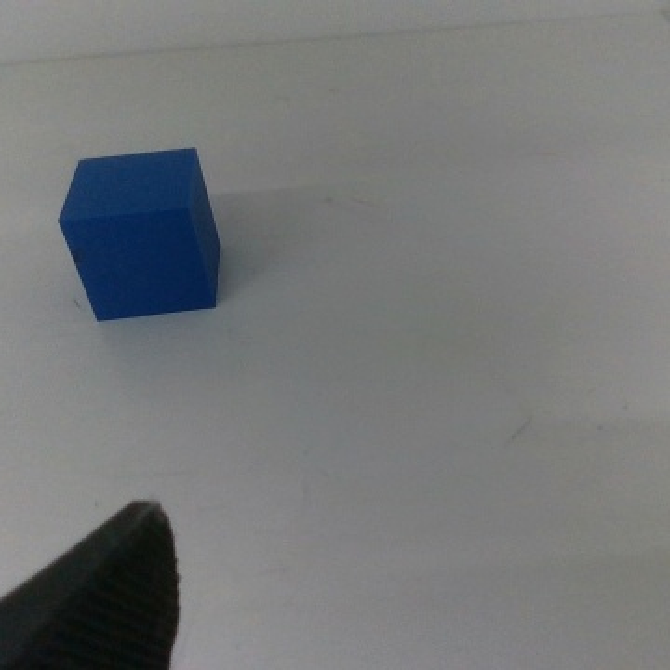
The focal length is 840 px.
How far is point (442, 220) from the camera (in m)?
0.41
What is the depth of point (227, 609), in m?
0.26
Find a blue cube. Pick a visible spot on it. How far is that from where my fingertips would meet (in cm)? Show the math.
Where the fingertips would meet: pixel (434, 557), depth ~ 11.9 cm
Blue cube: pixel (136, 214), depth ~ 33.7 cm
Ahead = object depth - fingertip depth = 33.7 - 11.9 = 21.8 cm
Right of the fingertips ~ -10.7 cm
Down from the fingertips ~ -7.9 cm
Total distance = sqrt(ahead**2 + right**2 + down**2) = sqrt(21.8**2 + (-10.7)**2 + (-7.9)**2) = 25.5 cm
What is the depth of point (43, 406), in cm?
33.0
